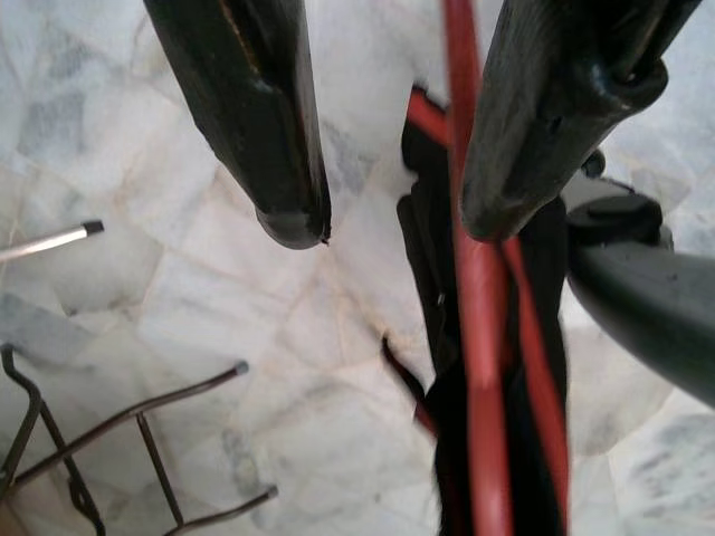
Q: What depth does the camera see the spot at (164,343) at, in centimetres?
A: Roughly 99.5 cm from the viewpoint.
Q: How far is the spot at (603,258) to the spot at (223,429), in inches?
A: That's roughly 39.3 in.
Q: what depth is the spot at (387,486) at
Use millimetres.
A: About 1101 mm.
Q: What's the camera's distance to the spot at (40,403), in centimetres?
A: Somewhere near 90.5 cm.
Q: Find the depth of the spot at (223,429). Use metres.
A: It's about 1.089 m away.
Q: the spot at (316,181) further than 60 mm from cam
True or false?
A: True.
